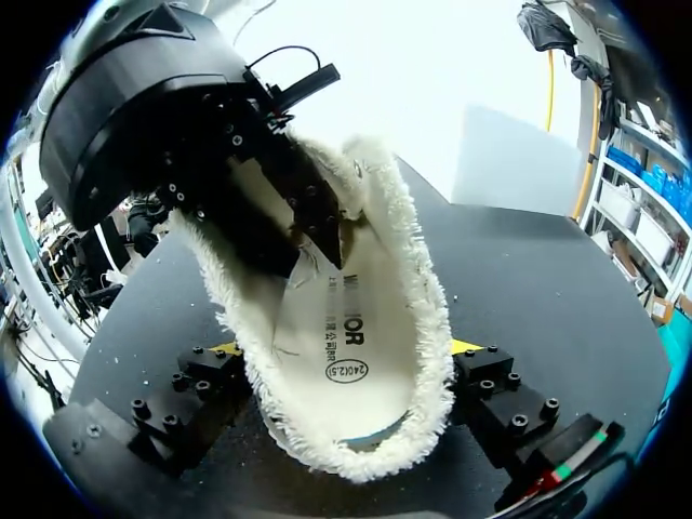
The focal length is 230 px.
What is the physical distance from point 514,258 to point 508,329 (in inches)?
3.79

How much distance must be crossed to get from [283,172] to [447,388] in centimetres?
11.5

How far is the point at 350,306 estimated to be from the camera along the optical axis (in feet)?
0.383

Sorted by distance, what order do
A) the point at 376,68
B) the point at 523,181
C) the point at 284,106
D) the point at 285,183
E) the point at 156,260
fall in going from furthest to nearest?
the point at 376,68 > the point at 523,181 > the point at 156,260 > the point at 285,183 > the point at 284,106

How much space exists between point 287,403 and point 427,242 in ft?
0.592

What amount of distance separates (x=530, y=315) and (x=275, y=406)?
17.6 centimetres

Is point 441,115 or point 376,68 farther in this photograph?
point 376,68

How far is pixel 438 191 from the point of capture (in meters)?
0.315

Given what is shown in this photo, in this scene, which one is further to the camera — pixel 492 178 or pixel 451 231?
pixel 492 178

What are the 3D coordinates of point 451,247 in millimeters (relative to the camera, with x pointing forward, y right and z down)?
(200, 98, -10)

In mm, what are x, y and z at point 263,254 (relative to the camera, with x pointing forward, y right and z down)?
(135, -53, -2)

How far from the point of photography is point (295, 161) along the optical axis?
10.1cm

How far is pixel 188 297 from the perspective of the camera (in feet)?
0.472

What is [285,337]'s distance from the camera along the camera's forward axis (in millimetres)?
104

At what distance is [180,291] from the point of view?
0.149m

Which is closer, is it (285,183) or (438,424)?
(438,424)

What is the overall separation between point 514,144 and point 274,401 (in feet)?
1.180

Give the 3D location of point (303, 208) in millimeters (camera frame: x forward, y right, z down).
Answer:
(117, -24, -26)

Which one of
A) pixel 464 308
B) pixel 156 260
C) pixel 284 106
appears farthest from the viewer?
pixel 156 260

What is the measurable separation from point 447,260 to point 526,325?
0.089 metres

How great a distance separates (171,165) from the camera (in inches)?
3.00

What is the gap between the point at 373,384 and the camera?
3.14 inches

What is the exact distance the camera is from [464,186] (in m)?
0.266
